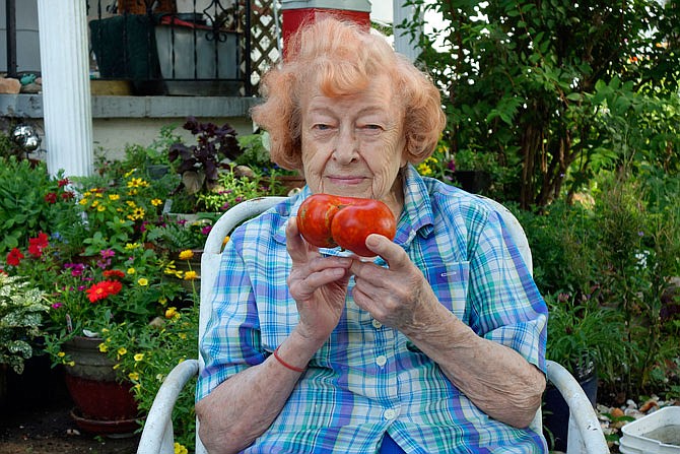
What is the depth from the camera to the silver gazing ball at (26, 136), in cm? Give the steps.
Edges: (15, 126), (38, 148)
Physical size parallel to the image plane: about 19.7 cm
Size in the image = sqrt((38 - 15)^2 + (148 - 126)^2) = 32 px
Focal length: about 870 px
Distance from the camera = focal length * physical size / size in the image = 870 * 19.7 / 32 = 535.6 cm
